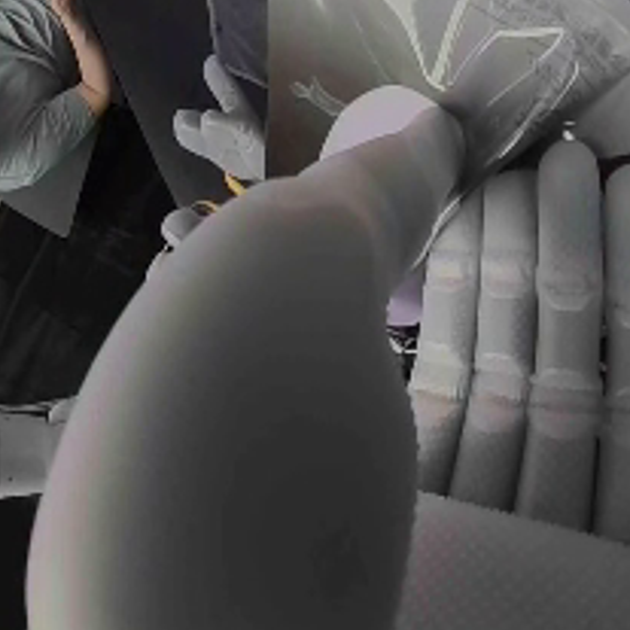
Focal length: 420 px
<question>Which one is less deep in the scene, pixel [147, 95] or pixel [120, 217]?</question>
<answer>Out of pixel [147, 95] and pixel [120, 217], closest to the camera is pixel [147, 95].</answer>
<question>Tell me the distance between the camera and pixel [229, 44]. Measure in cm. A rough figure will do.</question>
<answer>Pixel [229, 44] lies at roughly 31 cm from the camera.</answer>
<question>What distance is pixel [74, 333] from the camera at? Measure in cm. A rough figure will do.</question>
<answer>The distance between the camera and pixel [74, 333] comes out to 116 cm.</answer>
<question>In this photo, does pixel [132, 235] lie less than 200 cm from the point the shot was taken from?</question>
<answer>yep</answer>
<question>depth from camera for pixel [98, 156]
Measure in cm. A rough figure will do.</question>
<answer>From the lens, pixel [98, 156] is about 111 cm away.</answer>
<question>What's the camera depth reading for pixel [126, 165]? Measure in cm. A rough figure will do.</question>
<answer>From the viewpoint of this photo, pixel [126, 165] is 122 cm away.</answer>
